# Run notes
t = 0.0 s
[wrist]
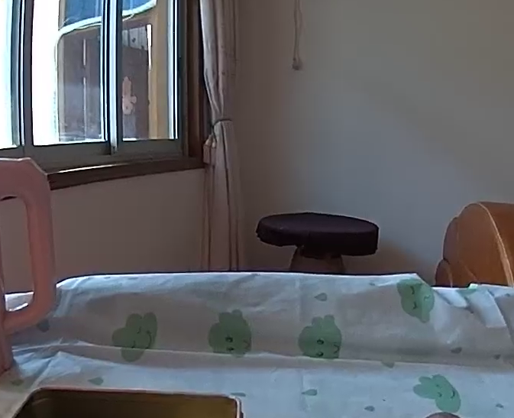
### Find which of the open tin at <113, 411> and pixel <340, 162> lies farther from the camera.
Pixel <340, 162>.

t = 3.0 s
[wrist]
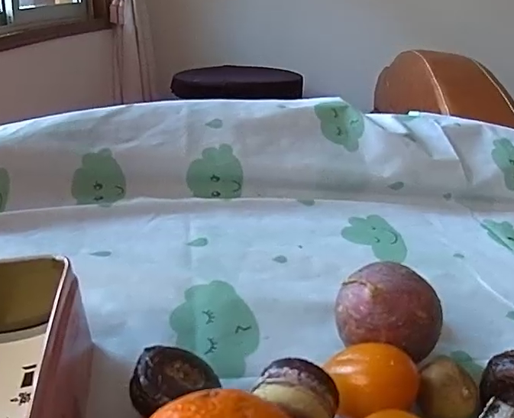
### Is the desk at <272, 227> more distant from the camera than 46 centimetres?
No.

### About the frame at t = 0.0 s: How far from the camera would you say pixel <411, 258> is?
257 centimetres.

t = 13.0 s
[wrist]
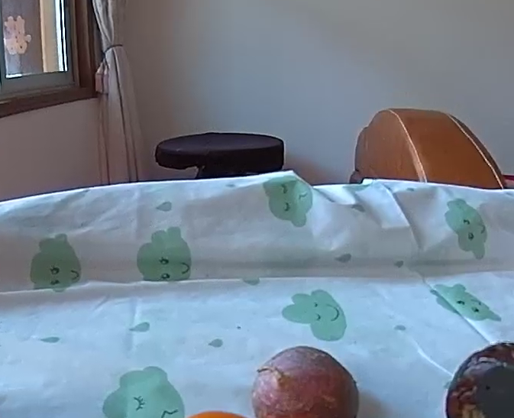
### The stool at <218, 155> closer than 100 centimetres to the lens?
No.

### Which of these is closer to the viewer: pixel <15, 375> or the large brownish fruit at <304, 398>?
The large brownish fruit at <304, 398>.

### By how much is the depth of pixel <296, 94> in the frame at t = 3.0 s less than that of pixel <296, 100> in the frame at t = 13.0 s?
41 centimetres.

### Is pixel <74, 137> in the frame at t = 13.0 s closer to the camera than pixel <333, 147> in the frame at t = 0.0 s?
Yes.

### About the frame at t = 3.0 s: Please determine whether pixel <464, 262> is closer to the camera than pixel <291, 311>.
No.

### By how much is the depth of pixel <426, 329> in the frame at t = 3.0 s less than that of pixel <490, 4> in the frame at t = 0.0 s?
209 centimetres.

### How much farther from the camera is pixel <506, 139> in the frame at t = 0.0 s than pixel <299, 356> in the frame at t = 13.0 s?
215 centimetres.

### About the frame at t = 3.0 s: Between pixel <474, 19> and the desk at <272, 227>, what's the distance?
247 centimetres.

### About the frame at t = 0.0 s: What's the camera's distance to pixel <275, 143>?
272 centimetres.

